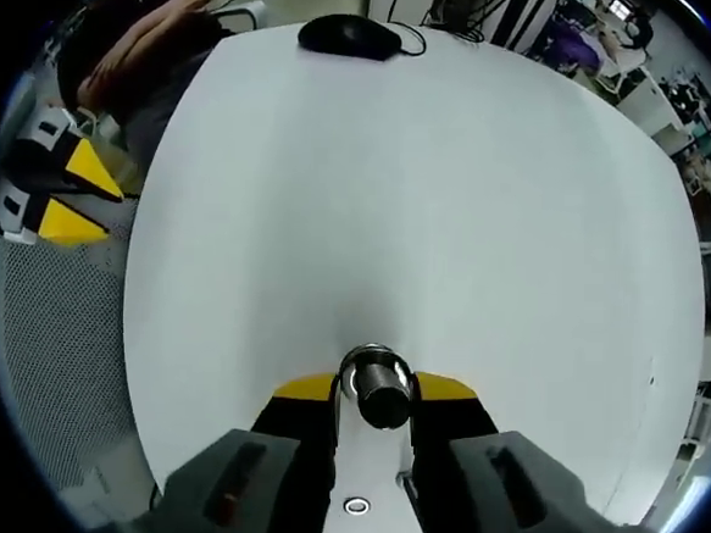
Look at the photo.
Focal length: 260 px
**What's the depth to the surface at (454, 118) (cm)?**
~18.4 cm.

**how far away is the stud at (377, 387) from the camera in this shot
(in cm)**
~8.2 cm.

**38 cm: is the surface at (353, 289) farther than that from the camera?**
No.

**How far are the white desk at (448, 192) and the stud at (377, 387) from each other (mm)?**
~142 mm.

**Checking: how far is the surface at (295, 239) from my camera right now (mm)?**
~160 mm.

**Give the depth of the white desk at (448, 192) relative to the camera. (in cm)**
~16.9 cm.

